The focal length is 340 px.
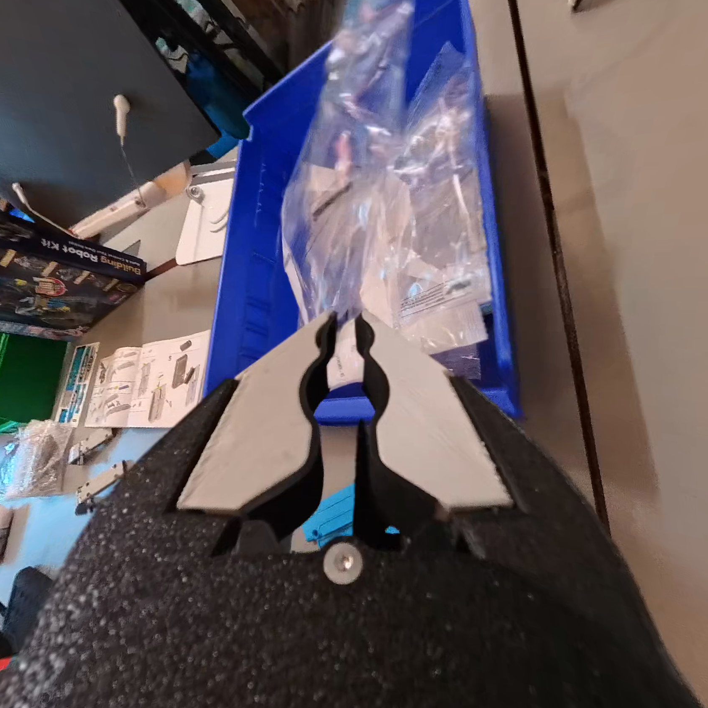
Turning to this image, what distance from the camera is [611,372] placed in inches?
7.98

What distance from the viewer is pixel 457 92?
0.210m

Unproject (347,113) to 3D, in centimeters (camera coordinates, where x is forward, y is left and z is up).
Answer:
(16.2, 0.4, 11.8)

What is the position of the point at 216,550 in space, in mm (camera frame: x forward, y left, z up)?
(58, 23, -33)

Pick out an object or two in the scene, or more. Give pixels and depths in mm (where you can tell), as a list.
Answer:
- clear plastic bag [359,161]
- blue bin [250,293]: 292 mm

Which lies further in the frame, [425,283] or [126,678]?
[425,283]

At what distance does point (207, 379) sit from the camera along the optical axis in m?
0.253

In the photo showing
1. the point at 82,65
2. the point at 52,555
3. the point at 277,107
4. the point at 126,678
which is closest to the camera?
the point at 126,678

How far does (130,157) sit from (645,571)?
47.7cm

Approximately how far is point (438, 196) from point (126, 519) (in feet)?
0.680

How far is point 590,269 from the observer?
22.0cm

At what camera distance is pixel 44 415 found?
0.720 m

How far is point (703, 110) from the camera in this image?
0.671ft

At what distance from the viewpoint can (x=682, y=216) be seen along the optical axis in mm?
199

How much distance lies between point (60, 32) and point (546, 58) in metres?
0.360

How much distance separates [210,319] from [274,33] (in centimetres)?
238.9

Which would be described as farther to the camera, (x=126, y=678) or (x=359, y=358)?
(x=359, y=358)

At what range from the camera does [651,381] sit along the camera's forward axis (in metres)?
0.192
